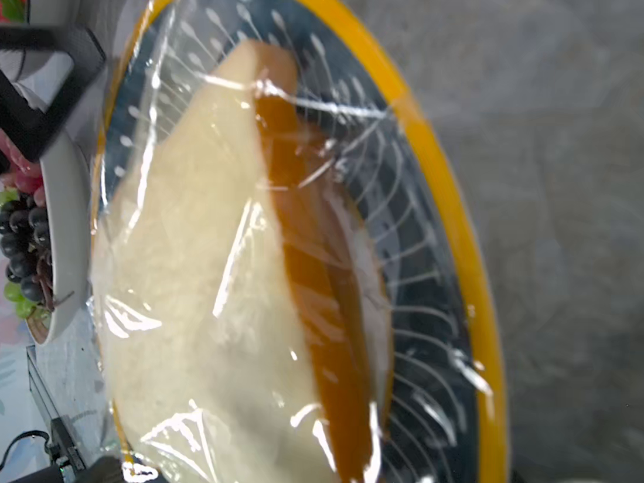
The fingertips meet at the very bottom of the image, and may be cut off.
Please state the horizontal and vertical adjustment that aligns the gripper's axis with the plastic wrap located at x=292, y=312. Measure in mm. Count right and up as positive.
(-4, 39)

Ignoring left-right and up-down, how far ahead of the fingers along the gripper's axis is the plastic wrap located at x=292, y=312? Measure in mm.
9

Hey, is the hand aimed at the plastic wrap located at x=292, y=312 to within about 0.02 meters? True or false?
False.

